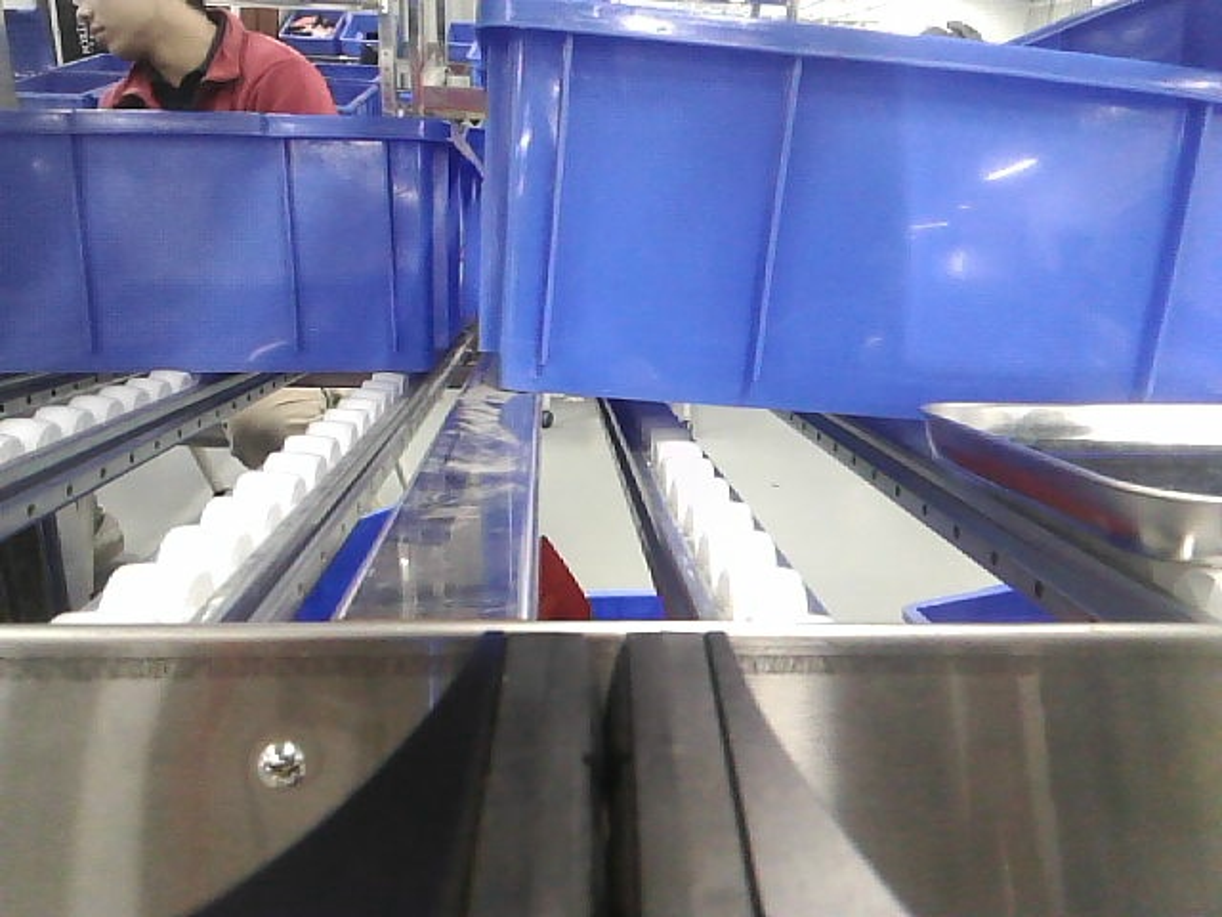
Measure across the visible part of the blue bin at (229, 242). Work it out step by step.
Real span ≈ 17.4 cm
Edge pixels: (229, 113), (229, 369)
Span in pixels = 369 - 113 = 256 px
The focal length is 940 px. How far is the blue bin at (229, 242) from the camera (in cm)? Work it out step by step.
Depth = focal length × real span / span in pixels = 940 × 17.4 / 256 = 63.9 cm
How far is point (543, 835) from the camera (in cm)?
7.1
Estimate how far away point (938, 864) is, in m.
0.155
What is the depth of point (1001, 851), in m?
0.156
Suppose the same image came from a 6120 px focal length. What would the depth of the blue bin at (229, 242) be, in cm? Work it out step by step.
Depth = focal length × real span / span in pixels = 6120 × 17.4 / 256 = 416.0 cm
